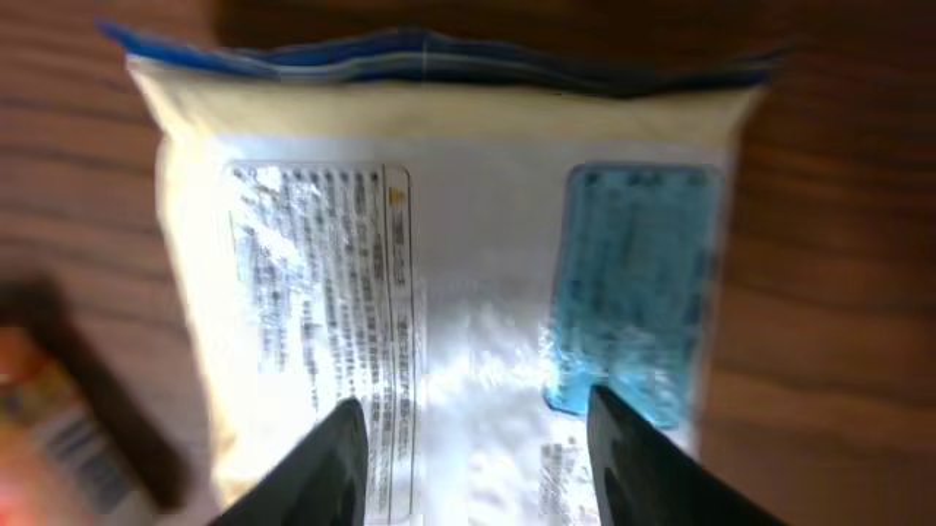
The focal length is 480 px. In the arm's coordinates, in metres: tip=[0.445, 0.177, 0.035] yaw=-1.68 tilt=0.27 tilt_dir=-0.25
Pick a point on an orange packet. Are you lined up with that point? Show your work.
Orange packet: pixel (69, 487)
Where the gripper would land: (458, 371)
Error right in the image ≈ -0.099 m
Error up in the image ≈ -0.028 m
Image right, in the arm's axes = (cos(yaw), sin(yaw)) = (cos(-1.68), sin(-1.68)) = (-0.109, -0.994)
Image up, in the arm's axes = (-sin(yaw), cos(yaw)) = (0.994, -0.109)
Move = error right * image right + error up * image up = -0.099 * (-0.109, -0.994) + (-0.028) * (0.994, -0.109) = (-0.017, 0.101) m
New position = tip + move = (0.445, 0.177) + (-0.017, 0.101) = (0.428, 0.278) m
Distance to move = sqrt((-0.017)^2 + 0.101^2) = 0.102 m
Lined up (within 0.02 m)? 0.102 >= 0.02, so no
